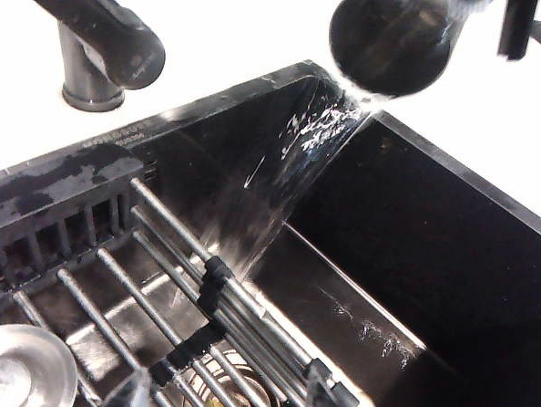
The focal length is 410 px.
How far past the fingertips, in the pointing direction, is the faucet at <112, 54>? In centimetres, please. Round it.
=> 20 centimetres
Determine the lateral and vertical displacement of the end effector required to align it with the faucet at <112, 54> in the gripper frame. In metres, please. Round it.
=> left 0.09 metres; up 0.05 metres
